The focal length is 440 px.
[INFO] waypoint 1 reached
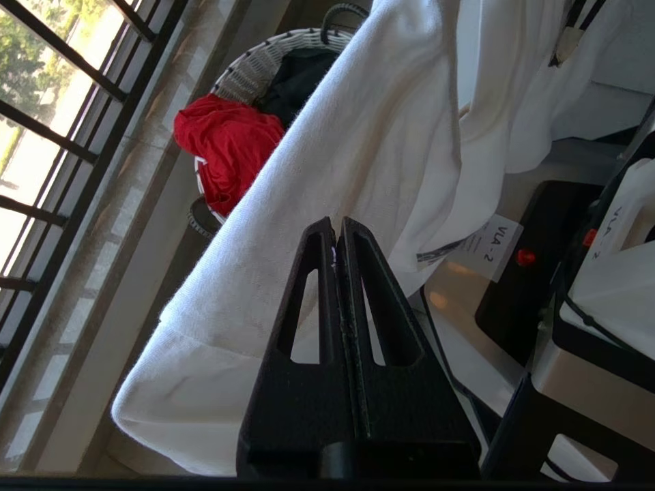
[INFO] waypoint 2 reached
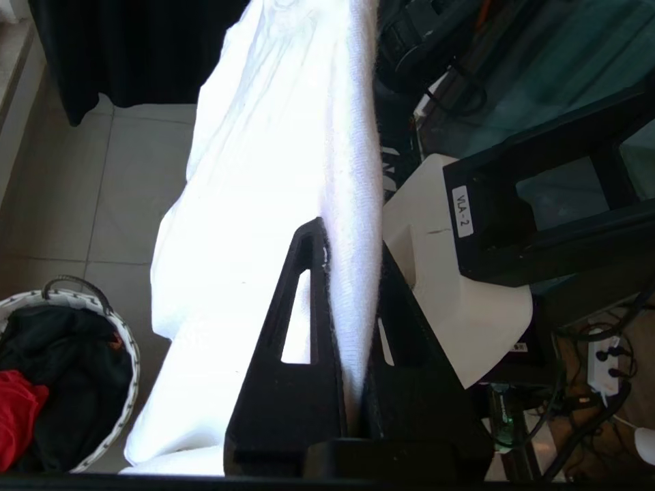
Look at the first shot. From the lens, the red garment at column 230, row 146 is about 72.7 centimeters away.
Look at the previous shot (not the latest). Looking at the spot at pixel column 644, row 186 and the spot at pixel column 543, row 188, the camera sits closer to the spot at pixel column 644, row 186.
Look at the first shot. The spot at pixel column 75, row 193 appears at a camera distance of 81.2 centimeters.
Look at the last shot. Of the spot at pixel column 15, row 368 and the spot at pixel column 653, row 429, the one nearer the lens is the spot at pixel column 15, row 368.
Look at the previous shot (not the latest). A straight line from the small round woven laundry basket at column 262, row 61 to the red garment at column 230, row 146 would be 20.2 centimeters long.
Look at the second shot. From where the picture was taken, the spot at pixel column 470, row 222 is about 30.4 centimeters away.
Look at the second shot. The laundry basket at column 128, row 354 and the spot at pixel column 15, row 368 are 21.4 centimeters apart.
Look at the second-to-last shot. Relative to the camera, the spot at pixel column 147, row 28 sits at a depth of 82.9 centimeters.
